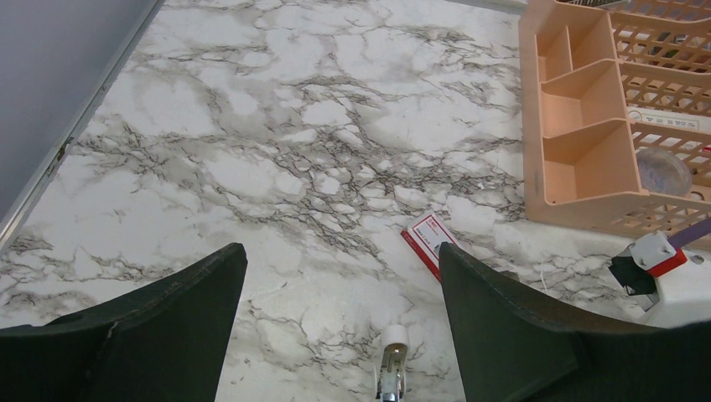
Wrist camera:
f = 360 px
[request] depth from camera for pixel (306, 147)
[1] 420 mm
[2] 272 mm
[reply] [1] 420 mm
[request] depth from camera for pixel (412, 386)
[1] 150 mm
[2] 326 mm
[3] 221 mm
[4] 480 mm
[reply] [2] 326 mm
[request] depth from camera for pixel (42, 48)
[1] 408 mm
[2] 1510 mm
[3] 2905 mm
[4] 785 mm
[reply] [1] 408 mm
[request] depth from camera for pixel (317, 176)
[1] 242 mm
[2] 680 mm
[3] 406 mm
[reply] [3] 406 mm
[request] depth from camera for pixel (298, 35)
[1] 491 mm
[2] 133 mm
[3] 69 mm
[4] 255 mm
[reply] [1] 491 mm
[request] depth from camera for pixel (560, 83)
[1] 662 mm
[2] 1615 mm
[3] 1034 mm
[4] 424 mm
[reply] [4] 424 mm
